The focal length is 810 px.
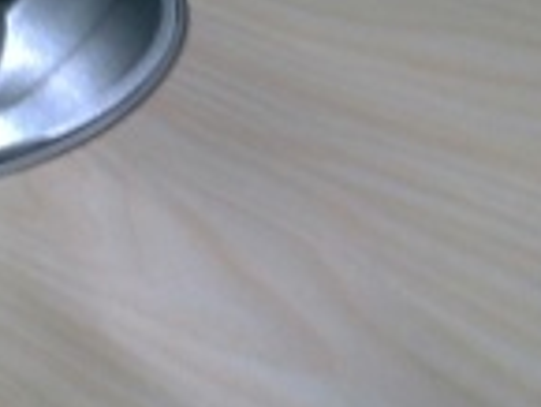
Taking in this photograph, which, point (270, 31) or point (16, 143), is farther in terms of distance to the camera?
point (270, 31)

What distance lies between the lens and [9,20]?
285 mm

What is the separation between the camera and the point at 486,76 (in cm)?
25.5

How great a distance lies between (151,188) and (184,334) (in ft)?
0.169

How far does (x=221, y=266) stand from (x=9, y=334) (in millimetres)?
57

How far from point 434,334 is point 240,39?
12.8 cm

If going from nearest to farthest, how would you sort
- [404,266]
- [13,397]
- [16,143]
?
[13,397] < [404,266] < [16,143]

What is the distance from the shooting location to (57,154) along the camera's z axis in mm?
241

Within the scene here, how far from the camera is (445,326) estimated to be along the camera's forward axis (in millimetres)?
194

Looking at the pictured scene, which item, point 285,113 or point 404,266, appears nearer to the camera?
point 404,266

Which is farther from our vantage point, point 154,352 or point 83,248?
point 83,248

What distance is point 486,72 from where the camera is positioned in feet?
0.844

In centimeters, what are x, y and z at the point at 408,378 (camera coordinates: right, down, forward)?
(3.0, 4.0, 18.5)

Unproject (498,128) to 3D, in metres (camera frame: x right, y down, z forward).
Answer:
(0.064, -0.021, 0.240)

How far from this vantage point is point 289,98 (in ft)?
0.831

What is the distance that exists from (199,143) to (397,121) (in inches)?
2.29

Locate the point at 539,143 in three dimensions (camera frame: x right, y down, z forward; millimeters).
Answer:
(74, -16, 235)

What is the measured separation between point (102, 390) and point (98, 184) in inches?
2.68

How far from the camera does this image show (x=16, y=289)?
20.6 cm

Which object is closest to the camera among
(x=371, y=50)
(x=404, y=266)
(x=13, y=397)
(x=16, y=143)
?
(x=13, y=397)

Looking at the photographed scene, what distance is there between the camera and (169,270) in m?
0.209

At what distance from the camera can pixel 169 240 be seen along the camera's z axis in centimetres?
21.6

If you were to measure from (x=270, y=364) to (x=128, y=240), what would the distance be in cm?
5.4
